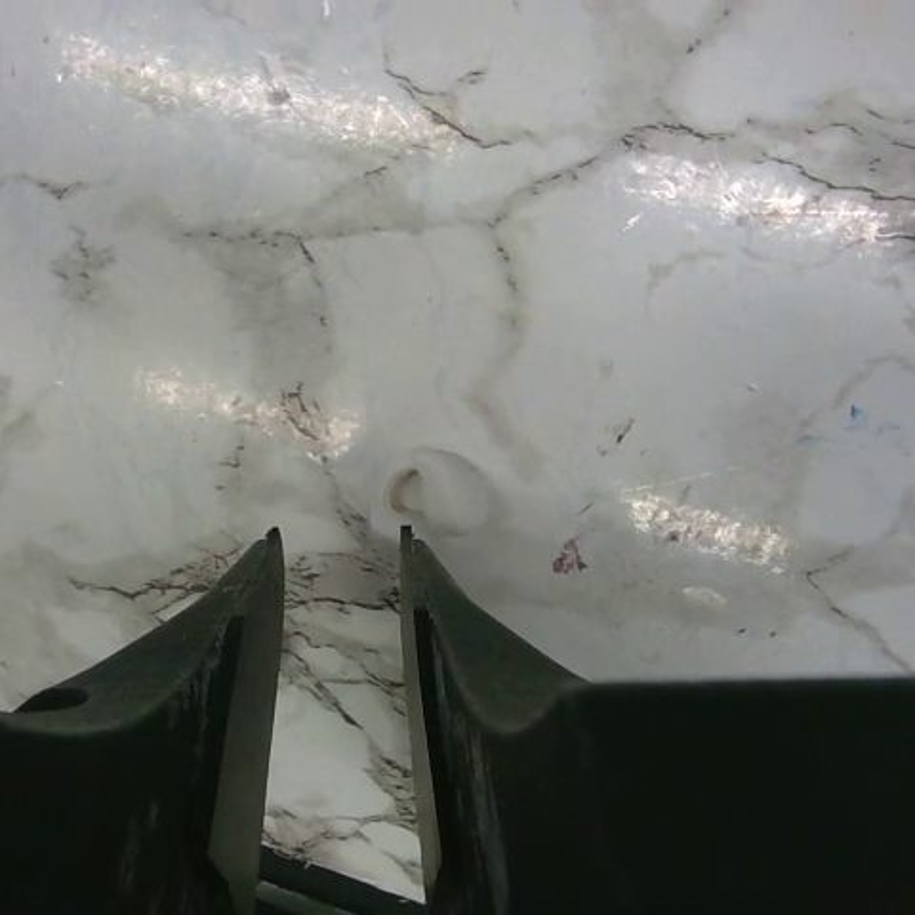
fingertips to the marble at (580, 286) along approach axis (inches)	2
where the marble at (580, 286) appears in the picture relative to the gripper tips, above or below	above
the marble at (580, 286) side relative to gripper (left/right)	right
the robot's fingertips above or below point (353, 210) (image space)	below
